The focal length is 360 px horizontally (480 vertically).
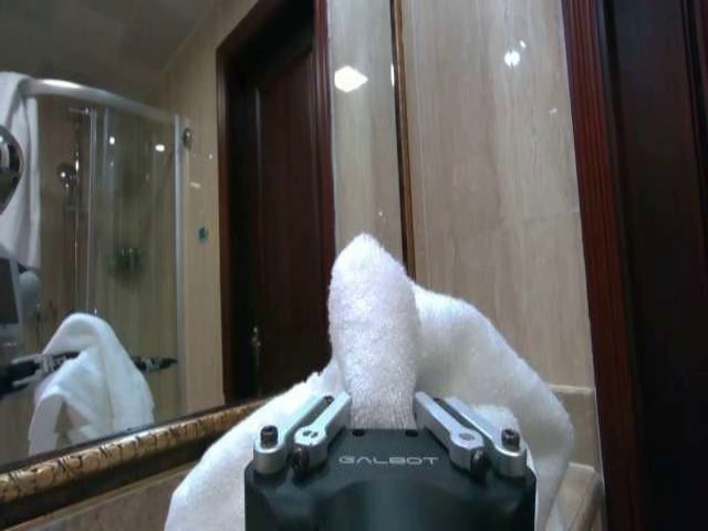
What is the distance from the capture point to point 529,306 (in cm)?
81.2

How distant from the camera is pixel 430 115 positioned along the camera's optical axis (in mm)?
1015

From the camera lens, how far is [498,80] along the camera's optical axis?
89.5cm

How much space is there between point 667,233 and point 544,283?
0.777 feet

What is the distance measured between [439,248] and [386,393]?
0.841m

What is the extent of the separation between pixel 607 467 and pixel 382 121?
87.3 cm

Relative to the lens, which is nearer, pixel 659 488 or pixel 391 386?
pixel 391 386

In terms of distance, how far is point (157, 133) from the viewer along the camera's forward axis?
2.008m

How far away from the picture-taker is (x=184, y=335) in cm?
189.2

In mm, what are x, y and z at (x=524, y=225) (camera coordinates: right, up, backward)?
(382, 76, -832)

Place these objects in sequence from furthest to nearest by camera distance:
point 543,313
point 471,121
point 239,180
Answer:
point 239,180
point 471,121
point 543,313

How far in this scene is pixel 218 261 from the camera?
1.726 metres

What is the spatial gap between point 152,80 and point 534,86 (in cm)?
218.8

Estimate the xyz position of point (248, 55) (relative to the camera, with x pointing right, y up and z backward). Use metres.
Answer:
(-0.538, 0.762, -1.703)

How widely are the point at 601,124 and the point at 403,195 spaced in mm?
429

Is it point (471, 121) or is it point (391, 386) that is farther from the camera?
point (471, 121)

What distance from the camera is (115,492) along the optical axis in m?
0.408

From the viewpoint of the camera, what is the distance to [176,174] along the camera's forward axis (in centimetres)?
197.3

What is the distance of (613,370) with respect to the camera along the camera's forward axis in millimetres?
683

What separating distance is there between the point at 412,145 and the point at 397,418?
93.4cm

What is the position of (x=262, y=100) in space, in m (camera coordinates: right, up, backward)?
(-0.456, 0.586, -1.657)

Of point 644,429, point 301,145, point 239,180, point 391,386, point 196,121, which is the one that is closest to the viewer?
point 391,386

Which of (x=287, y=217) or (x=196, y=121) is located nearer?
(x=287, y=217)
